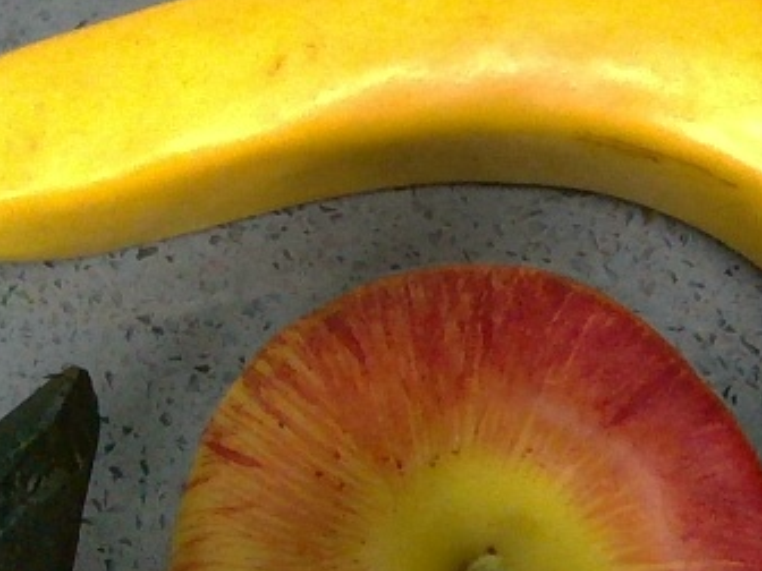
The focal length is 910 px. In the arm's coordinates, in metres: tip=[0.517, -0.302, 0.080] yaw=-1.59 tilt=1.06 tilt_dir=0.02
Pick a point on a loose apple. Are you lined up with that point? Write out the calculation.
Loose apple: pixel (561, 408)
Spot straight below the gripper: (457, 383)
Gap right in the image ≈ 0.009 m
Gap up in the image ≈ -0.008 m
Image right, in the arm's axes = (cos(yaw), sin(yaw)) = (cos(-1.59), sin(-1.59)) = (-0.019, -1.000)
Image up, in the arm's axes = (-sin(yaw), cos(yaw)) = (1.000, -0.019)
Move = gap right · image right + gap up · image up = 0.009 · (-0.019, -1.000) + (-0.008) · (1.000, -0.019) = (-0.008, -0.009) m
Goal = tip + move = (0.517, -0.302) + (-0.008, -0.009) = (0.509, -0.311) m
Length of the move = √((-0.008)² + (-0.009)²) = 0.012 m
Lined up (within 0.02 m)? 0.012 < 0.02, so yes
